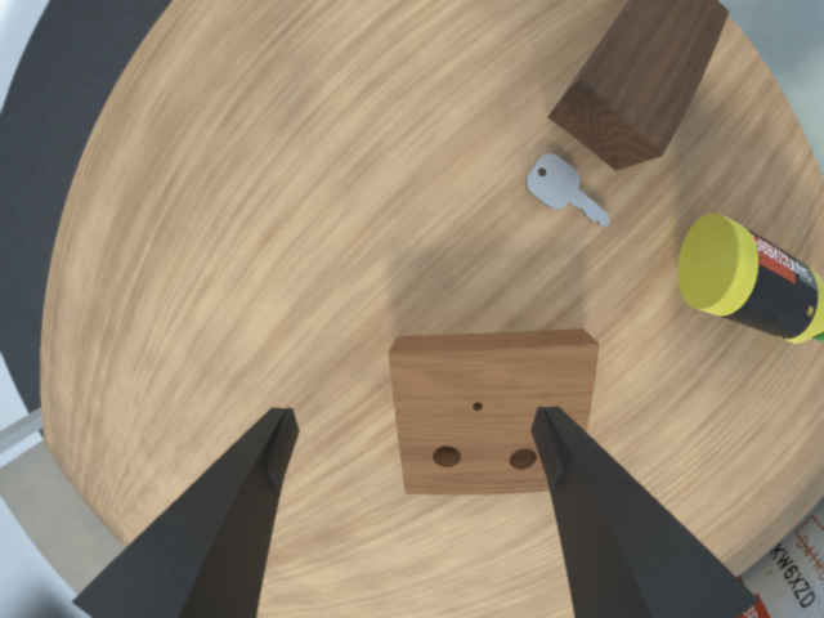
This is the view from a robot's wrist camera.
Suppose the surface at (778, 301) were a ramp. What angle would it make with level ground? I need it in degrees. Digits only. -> 15
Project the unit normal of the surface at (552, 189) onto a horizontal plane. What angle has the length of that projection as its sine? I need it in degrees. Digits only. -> 0
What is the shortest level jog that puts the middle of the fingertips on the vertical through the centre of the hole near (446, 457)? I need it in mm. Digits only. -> 41
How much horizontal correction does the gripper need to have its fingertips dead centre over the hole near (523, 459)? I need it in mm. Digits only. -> 63
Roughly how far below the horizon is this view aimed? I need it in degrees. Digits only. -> 74
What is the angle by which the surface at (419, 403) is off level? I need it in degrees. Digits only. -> 0
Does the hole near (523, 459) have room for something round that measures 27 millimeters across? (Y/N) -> N.
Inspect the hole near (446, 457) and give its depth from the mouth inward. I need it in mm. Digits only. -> 12
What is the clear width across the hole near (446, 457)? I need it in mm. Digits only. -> 14
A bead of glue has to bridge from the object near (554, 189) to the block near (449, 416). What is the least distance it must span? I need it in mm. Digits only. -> 50
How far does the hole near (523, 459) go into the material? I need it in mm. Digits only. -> 7
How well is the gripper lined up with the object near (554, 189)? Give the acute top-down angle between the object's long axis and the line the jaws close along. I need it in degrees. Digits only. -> 33
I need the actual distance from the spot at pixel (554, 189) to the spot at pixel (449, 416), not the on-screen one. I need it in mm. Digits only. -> 111
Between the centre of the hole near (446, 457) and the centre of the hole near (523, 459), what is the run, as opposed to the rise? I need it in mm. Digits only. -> 37
